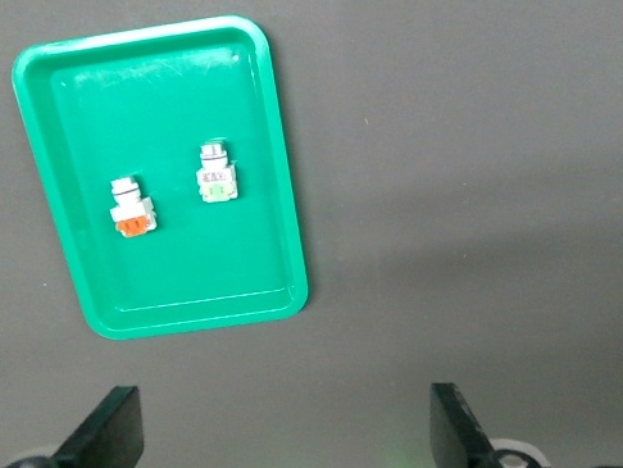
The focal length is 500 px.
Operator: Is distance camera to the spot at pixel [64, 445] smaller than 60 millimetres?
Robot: no
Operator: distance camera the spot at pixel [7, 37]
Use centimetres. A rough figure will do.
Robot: 52 centimetres
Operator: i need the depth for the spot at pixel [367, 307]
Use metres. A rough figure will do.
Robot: 0.61 metres
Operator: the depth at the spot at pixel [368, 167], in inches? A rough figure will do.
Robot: 22 inches
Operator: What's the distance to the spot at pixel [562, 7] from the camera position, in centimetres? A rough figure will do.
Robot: 50 centimetres
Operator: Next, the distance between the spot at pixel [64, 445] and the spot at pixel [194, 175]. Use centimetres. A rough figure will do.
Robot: 46 centimetres
